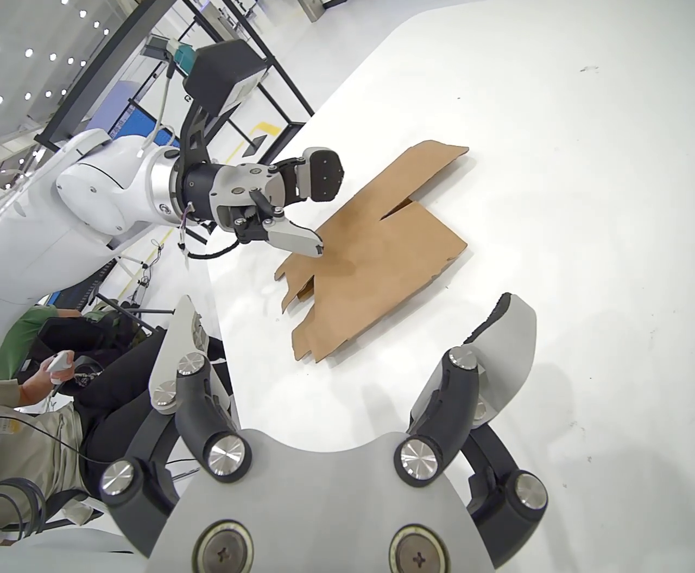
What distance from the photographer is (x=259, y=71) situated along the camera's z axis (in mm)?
200

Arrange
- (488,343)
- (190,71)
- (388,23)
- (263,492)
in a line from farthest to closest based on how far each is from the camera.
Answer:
(388,23) → (190,71) → (488,343) → (263,492)

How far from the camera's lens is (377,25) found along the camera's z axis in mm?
2146

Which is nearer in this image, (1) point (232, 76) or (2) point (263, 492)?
(2) point (263, 492)

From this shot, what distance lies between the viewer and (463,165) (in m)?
0.232

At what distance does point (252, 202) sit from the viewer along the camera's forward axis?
223mm

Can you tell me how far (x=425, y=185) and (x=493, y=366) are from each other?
0.209 meters

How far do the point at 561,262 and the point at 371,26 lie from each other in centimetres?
307.0

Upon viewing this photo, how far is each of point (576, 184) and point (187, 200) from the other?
0.319m

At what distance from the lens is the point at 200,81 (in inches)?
6.82

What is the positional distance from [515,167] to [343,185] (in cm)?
18.7

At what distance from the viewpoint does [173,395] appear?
0.266 ft

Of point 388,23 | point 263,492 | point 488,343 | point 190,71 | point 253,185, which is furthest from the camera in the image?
point 388,23

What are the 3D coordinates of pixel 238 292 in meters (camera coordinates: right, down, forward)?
(-0.138, 0.018, 0.359)

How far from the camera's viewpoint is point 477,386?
0.245 feet

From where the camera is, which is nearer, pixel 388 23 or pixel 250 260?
pixel 250 260

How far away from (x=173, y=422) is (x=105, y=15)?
6067 mm

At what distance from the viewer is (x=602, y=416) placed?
0.381ft

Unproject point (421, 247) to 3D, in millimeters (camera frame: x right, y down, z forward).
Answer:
(65, -25, 204)

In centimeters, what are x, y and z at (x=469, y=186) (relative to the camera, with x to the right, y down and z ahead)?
(11.4, -8.0, 21.9)

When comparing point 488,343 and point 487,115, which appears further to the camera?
point 487,115

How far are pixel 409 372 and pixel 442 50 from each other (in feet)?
1.379

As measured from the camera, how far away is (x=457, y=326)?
6.95 inches
